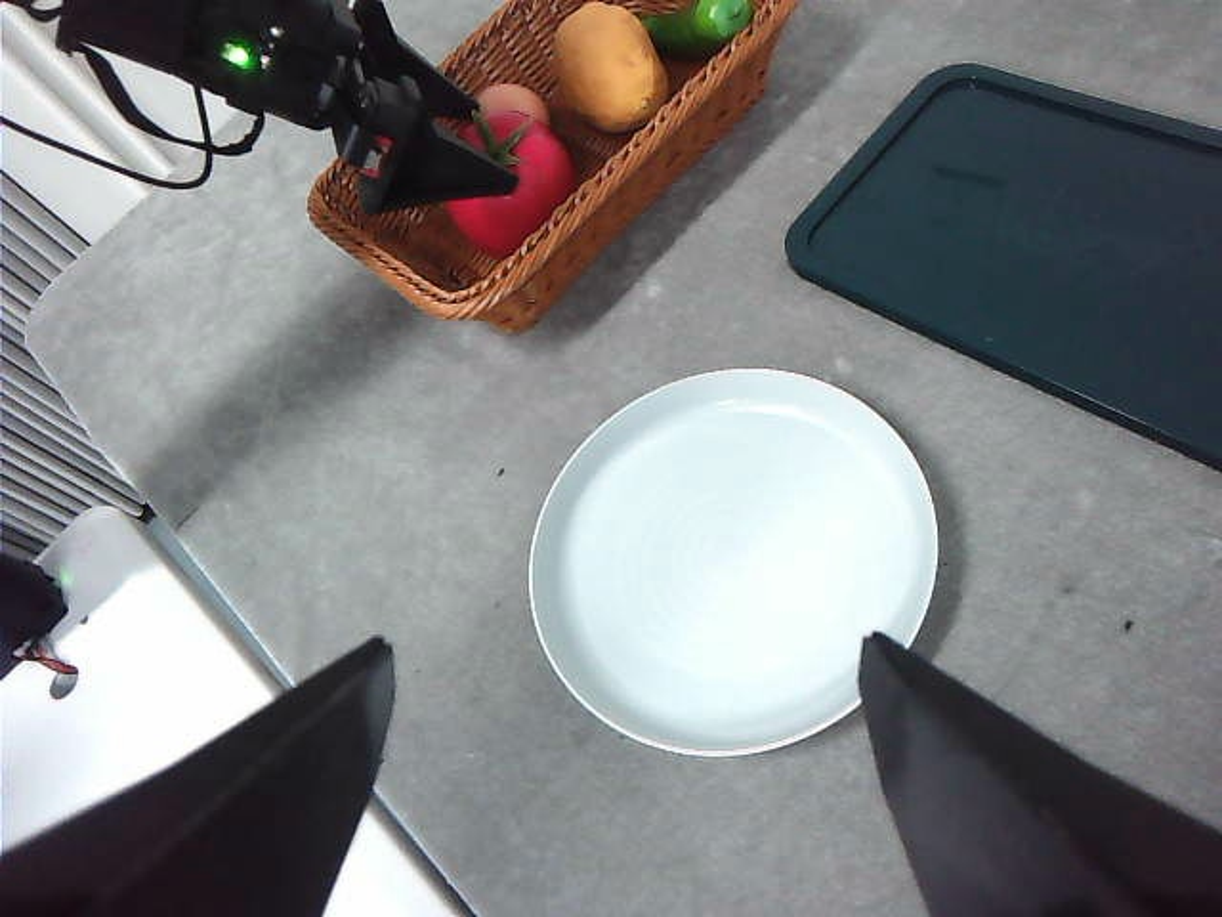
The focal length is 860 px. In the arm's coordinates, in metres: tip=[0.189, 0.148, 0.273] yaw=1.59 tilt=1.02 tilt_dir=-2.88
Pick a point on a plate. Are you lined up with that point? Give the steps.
Plate: pixel (739, 526)
Spot straight below the gripper: (862, 901)
Offset right in the image ≈ -0.031 m
Offset up in the image ≈ 0.156 m
Image right, in the arm's axes = (cos(yaw), sin(yaw)) = (cos(1.59), sin(1.59)) = (-0.019, 1.000)
Image up, in the arm's axes = (-sin(yaw), cos(yaw)) = (-1.000, -0.019)
Move = offset right × image right + offset up × image up = -0.031 × (-0.019, 1.000) + 0.156 × (-1.000, -0.019) = (-0.155, -0.034) m
Goal = tip + move = (0.189, 0.148) + (-0.155, -0.034) = (0.034, 0.114) m
Distance to move = √((-0.155)² + (-0.034)²) = 0.159 m
Lined up (within 0.02 m)? 0.159 ≥ 0.02, so no
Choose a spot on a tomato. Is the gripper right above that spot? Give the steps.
Tomato: pixel (499, 224)
Spot straight below the gripper: (862, 901)
Offset right in the image ≈ -0.141 m
Offset up in the image ≈ 0.337 m
Image right, in the arm's axes = (cos(yaw), sin(yaw)) = (cos(1.59), sin(1.59)) = (-0.019, 1.000)
Image up, in the arm's axes = (-sin(yaw), cos(yaw)) = (-1.000, -0.019)
Move = offset right × image right + offset up × image up = -0.141 × (-0.019, 1.000) + 0.337 × (-1.000, -0.019) = (-0.334, -0.147) m
Goal = tip + move = (0.189, 0.148) + (-0.334, -0.147) = (-0.145, 0.001) m
Distance to move = √((-0.334)² + (-0.147)²) = 0.365 m
Lined up (within 0.02 m)? 0.365 ≥ 0.02, so no
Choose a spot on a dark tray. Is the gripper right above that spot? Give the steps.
Dark tray: pixel (1028, 220)
Spot straight below the gripper: (862, 901)
Offset right in the image ≈ 0.127 m
Offset up in the image ≈ 0.296 m
Image right, in the arm's axes = (cos(yaw), sin(yaw)) = (cos(1.59), sin(1.59)) = (-0.019, 1.000)
Image up, in the arm's axes = (-sin(yaw), cos(yaw)) = (-1.000, -0.019)
Move = offset right × image right + offset up × image up = 0.127 × (-0.019, 1.000) + 0.296 × (-1.000, -0.019) = (-0.298, 0.121) m
Goal = tip + move = (0.189, 0.148) + (-0.298, 0.121) = (-0.109, 0.269) m
Distance to move = √((-0.298)² + 0.121²) = 0.322 m
Lined up (within 0.02 m)? 0.322 ≥ 0.02, so no
